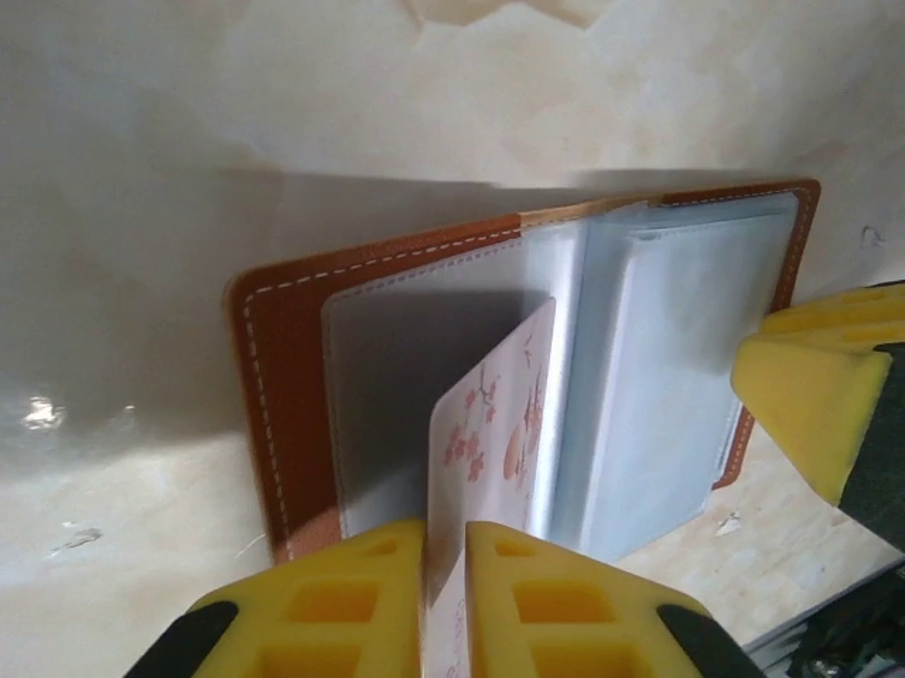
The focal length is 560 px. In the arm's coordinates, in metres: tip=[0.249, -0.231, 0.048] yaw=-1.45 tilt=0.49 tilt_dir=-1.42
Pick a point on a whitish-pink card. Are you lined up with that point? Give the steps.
Whitish-pink card: at (488, 424)
Where the gripper would land: (447, 546)
Error right in the image ≈ 0.012 m
Error up in the image ≈ 0.017 m
Image right, in the arm's axes = (cos(yaw), sin(yaw)) = (cos(-1.45), sin(-1.45)) = (0.121, -0.993)
Image up, in the arm's axes = (-sin(yaw), cos(yaw)) = (0.993, 0.121)
Move = error right × image right + error up × image up = 0.012 × (0.121, -0.993) + 0.017 × (0.993, 0.121) = (0.018, -0.010) m
Target = tip + move = (0.249, -0.231) + (0.018, -0.010) = (0.267, -0.241) m
Distance to move = √(0.018² + (-0.010)²) = 0.021 m
Lined up (within 0.02 m)? 0.021 ≥ 0.02, so no
